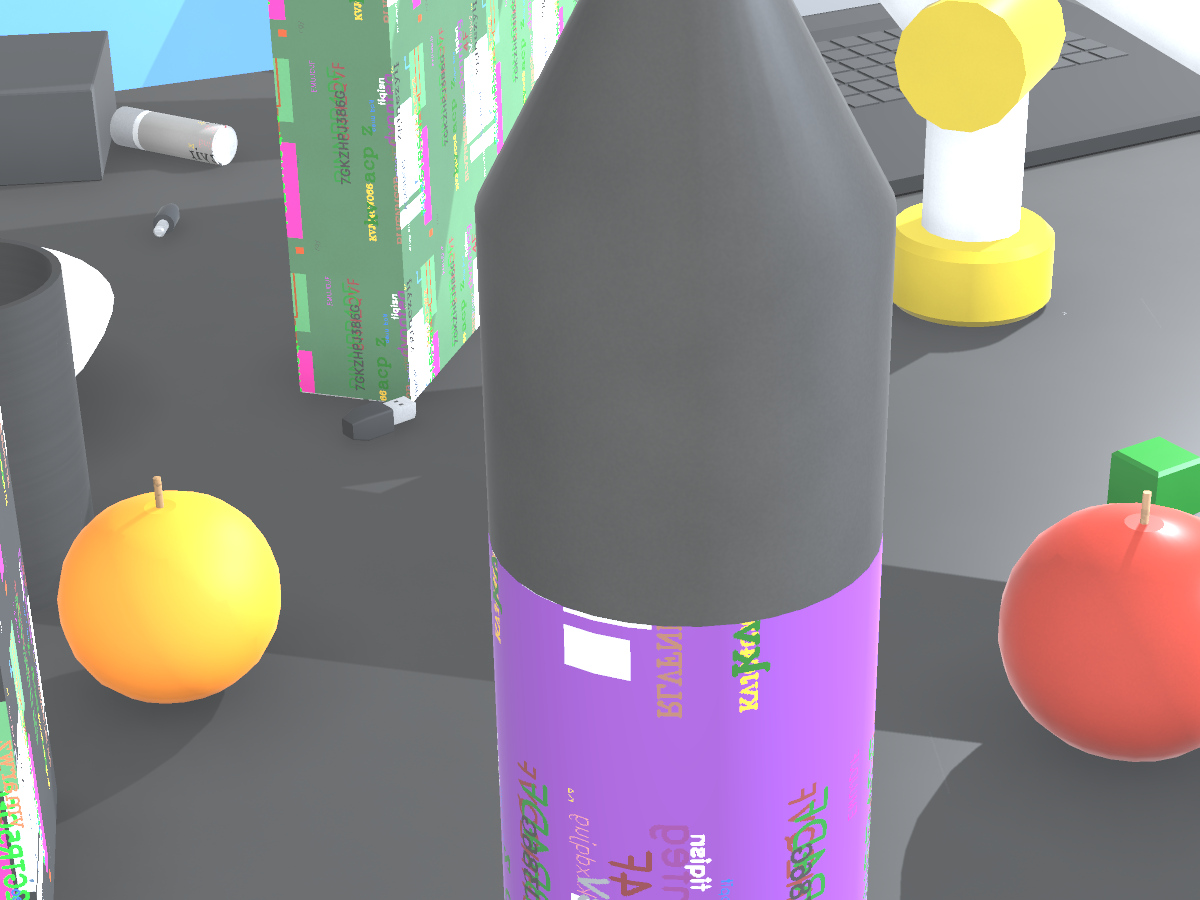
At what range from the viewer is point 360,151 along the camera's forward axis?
0.889 m

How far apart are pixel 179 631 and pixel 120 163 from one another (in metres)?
0.559

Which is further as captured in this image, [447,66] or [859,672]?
[447,66]

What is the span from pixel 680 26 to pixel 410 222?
476mm

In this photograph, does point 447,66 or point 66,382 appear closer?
point 66,382

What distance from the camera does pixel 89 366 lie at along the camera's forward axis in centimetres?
97.3

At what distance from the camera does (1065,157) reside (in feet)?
3.876

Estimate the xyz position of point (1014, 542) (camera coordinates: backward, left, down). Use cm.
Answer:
(-82.3, -14.9, 3.3)

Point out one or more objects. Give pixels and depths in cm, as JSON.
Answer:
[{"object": "plug", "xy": [377, 418], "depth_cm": 90.3}, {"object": "battery", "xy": [173, 135], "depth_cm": 119.9}]

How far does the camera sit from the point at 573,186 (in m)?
0.447

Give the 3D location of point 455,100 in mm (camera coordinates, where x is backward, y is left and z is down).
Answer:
(-941, 59, -144)

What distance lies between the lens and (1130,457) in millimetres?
829

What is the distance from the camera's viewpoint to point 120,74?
1366 millimetres

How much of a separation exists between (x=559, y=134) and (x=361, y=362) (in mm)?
489

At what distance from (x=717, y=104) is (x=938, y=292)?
562 millimetres

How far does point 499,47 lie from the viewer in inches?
38.83

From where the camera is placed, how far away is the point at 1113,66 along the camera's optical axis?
128.9cm

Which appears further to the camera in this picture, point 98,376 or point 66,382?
point 98,376
